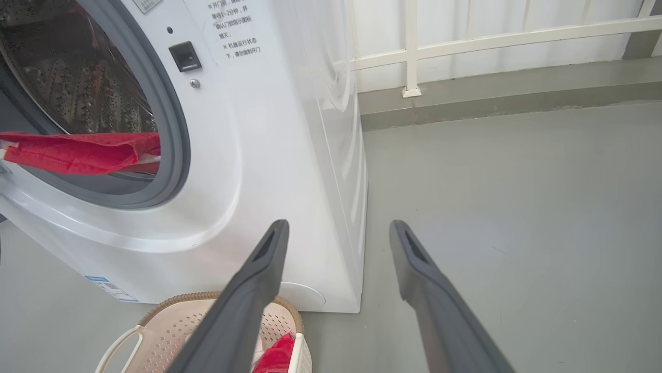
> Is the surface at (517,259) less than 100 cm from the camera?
Yes.
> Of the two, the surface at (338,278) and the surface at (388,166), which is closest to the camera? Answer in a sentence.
Between the surface at (338,278) and the surface at (388,166), the one closer to the camera is the surface at (338,278).
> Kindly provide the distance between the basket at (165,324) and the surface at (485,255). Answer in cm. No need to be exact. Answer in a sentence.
The straight-line distance between the basket at (165,324) and the surface at (485,255) is 60 cm.
